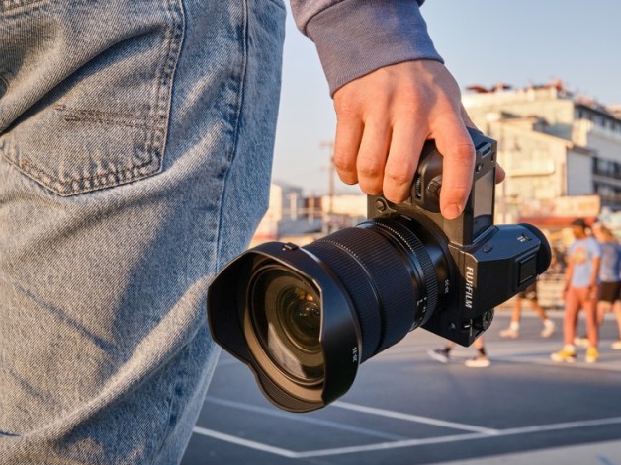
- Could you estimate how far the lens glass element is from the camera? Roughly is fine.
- 738 millimeters
